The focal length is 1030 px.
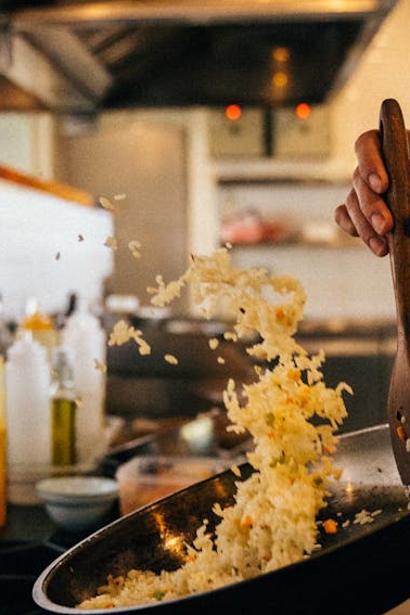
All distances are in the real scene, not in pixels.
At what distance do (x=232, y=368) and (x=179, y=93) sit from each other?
2689mm

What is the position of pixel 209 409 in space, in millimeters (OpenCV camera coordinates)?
(14, 294, 2969)

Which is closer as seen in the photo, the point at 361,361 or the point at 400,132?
the point at 400,132

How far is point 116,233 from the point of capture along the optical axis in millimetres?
6362

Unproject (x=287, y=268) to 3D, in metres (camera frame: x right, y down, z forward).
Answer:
(0.60, -0.28, 7.58)

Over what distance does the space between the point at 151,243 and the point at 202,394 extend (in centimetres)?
351

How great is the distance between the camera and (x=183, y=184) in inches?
262

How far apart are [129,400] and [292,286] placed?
213 centimetres

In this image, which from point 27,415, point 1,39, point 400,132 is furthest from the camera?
point 1,39

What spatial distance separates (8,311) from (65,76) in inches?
73.4

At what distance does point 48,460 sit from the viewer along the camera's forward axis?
186 cm

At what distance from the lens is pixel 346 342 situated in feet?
19.8

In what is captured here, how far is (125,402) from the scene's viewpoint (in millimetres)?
3183

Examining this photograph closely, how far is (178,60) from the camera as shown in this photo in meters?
5.47

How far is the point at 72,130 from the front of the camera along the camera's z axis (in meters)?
6.09

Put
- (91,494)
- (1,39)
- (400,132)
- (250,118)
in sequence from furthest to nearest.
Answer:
(250,118)
(1,39)
(91,494)
(400,132)

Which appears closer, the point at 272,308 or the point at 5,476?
the point at 272,308

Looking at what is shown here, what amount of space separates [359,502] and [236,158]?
248 inches

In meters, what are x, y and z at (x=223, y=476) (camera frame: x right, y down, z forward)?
(0.02, 0.18, 1.12)

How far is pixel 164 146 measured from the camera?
6.56m

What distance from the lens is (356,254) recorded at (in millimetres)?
7596

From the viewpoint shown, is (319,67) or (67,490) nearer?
(67,490)

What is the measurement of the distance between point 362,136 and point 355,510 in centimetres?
39
